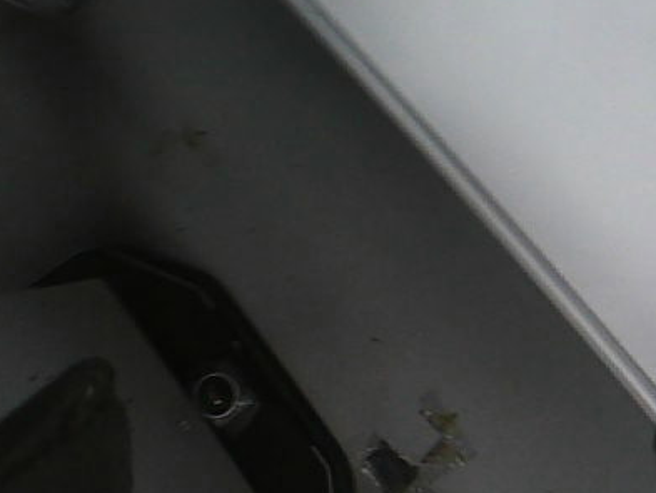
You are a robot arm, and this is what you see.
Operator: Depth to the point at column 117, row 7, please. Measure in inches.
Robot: 48.3 inches
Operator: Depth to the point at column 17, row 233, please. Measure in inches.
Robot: 46.3 inches
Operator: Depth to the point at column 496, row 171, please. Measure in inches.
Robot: 17.6 inches
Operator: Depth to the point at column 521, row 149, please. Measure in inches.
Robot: 16.8 inches
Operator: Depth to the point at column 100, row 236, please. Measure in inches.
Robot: 46.0 inches
